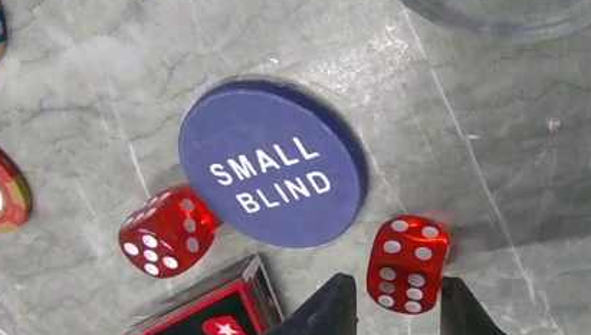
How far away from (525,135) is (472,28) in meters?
0.027

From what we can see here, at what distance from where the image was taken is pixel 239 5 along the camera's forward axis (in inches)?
5.43

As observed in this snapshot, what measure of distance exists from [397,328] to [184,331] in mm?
69

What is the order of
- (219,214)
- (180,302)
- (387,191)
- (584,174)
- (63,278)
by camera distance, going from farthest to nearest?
(63,278) → (180,302) → (219,214) → (387,191) → (584,174)

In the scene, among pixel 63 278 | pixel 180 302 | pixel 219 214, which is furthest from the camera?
pixel 63 278

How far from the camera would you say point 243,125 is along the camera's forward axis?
0.501ft

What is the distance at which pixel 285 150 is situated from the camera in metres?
0.152

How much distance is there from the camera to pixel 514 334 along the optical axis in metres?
0.164

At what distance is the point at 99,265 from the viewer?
0.699 feet

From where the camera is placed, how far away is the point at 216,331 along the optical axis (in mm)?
199

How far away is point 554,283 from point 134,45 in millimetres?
117

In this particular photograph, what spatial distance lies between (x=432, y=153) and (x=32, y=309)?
6.75 inches

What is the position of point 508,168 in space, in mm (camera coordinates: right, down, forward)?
(48, 0, 135)

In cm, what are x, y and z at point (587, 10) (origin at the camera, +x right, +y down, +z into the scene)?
(5.3, -2.9, 10.9)

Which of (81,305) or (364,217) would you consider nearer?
(364,217)

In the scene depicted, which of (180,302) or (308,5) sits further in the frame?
(180,302)

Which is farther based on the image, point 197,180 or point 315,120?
point 197,180

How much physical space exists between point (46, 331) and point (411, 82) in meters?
0.185

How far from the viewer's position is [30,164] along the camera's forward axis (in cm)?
19.4

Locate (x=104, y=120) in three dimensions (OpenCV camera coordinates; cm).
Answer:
(-4.8, -1.2, 17.3)

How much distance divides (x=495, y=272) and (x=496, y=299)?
1.0 centimetres

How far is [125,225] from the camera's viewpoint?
0.563 feet

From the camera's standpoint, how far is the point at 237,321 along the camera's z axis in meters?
0.193
